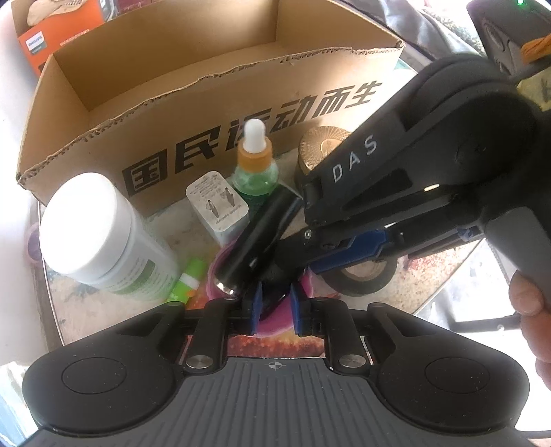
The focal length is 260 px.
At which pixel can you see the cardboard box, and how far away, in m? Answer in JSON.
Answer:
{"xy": [214, 103], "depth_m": 0.131}

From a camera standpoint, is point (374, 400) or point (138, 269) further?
point (138, 269)

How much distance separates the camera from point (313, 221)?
0.294 feet

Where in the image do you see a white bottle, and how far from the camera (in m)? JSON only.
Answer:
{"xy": [100, 237], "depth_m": 0.083}

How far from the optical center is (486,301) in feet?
2.319

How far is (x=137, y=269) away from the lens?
0.112 metres

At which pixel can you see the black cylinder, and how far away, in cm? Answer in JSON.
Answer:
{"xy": [257, 246], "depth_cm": 14.3}

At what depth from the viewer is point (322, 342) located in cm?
17.2

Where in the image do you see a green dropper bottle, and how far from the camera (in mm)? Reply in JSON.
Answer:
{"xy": [255, 169], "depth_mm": 142}

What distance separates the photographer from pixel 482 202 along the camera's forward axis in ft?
0.224

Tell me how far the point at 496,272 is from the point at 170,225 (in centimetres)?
111.9

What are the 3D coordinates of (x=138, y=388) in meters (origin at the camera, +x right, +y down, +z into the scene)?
(-0.034, 0.038, 0.047)

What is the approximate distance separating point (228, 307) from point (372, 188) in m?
0.070

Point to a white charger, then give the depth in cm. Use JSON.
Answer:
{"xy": [217, 206], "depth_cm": 15.3}

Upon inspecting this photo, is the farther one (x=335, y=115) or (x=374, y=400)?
(x=335, y=115)

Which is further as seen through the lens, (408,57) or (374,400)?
(408,57)

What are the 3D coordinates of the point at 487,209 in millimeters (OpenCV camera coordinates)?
(71, -8, 68)

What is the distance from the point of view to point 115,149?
11.5 centimetres

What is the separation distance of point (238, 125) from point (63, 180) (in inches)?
4.58

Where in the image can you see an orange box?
[59,34]

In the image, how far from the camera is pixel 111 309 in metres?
0.163

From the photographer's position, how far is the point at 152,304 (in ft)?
0.549

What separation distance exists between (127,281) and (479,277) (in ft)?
3.406
